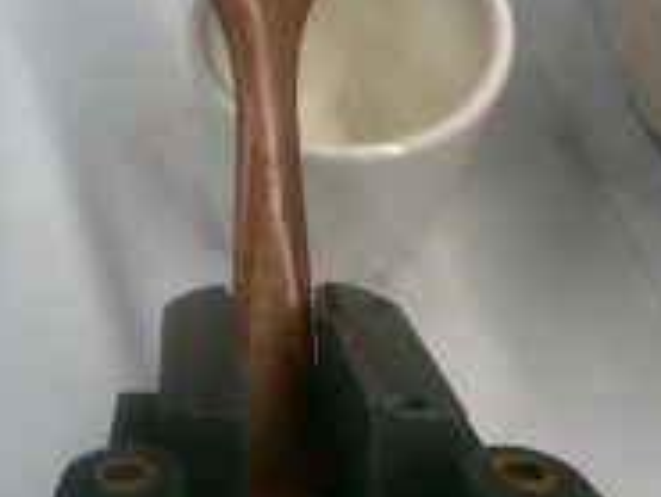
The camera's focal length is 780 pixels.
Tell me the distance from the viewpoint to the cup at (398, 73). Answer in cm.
20.1 cm

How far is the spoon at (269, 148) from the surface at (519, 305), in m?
0.128 m

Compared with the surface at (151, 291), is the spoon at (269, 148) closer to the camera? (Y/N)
Y

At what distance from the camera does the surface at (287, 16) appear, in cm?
10.5 cm

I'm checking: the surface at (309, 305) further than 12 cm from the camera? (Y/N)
N

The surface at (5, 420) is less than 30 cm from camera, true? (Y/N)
Y

